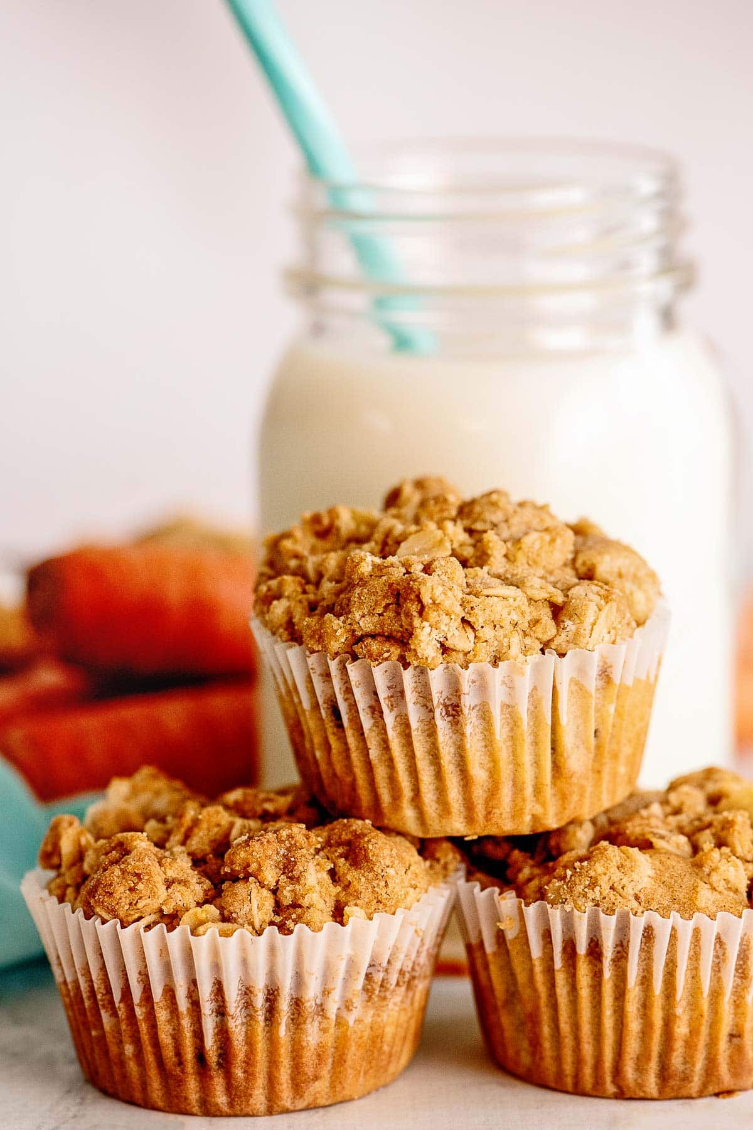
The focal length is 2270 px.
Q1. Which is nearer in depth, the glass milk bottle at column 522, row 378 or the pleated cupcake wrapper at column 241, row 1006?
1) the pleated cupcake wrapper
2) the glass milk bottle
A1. 1)

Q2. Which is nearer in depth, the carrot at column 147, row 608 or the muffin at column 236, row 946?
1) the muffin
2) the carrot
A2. 1)

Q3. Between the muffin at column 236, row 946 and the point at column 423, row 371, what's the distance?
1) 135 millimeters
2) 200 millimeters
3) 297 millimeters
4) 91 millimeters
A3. 1)

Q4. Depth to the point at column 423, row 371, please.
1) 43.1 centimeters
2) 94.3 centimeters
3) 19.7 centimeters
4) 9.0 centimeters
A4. 1)

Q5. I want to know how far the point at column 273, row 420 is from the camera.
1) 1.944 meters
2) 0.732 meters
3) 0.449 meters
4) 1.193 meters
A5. 3)

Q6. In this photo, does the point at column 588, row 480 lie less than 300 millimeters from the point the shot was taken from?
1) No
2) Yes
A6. 1)

